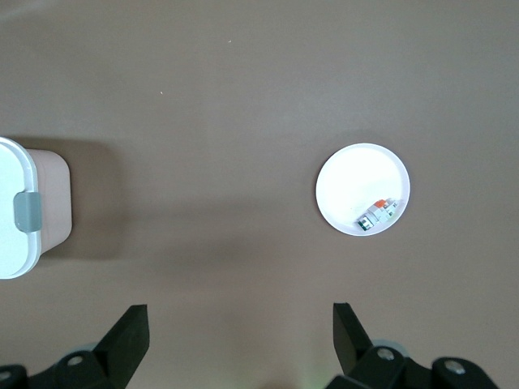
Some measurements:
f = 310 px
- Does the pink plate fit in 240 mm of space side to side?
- yes
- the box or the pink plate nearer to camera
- the box
